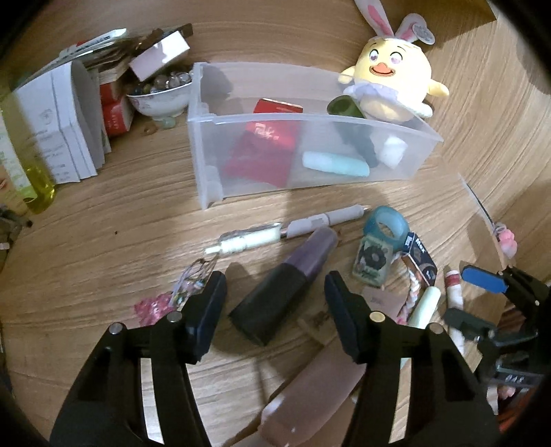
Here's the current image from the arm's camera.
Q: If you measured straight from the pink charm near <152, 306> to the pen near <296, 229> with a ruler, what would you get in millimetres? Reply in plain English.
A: Measured in 3D, the distance from the pink charm near <152, 306> to the pen near <296, 229> is 111 mm.
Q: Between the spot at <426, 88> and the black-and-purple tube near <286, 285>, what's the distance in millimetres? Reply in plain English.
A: The direct distance between the spot at <426, 88> and the black-and-purple tube near <286, 285> works out to 391 mm.
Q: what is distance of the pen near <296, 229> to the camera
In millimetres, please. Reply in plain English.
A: Judging by eye, the pen near <296, 229> is 150 mm from the camera.
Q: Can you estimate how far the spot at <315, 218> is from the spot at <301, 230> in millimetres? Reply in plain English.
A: The actual distance between the spot at <301, 230> and the spot at <315, 218> is close to 15 mm.
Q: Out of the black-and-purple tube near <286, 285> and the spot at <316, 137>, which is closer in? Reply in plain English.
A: Comparing the black-and-purple tube near <286, 285> with the spot at <316, 137>, the nearer to the camera is the black-and-purple tube near <286, 285>.
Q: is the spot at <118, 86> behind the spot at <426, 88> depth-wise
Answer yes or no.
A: no
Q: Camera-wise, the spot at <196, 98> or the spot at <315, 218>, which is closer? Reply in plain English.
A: The spot at <196, 98> and the spot at <315, 218> differ in depth, and the closer of them is the spot at <196, 98>.
